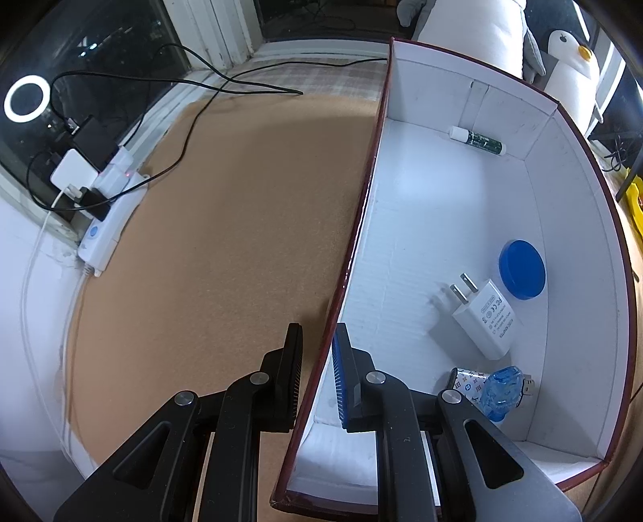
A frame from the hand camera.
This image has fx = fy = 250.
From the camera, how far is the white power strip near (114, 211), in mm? 206 mm.
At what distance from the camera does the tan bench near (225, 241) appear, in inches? 7.9 in.
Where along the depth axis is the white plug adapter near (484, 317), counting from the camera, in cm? 13.4 cm.
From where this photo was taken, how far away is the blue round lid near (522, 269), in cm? 15.1 cm.
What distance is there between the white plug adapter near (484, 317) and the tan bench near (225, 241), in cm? 20.8 cm.
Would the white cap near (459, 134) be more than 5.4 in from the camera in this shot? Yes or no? Yes.
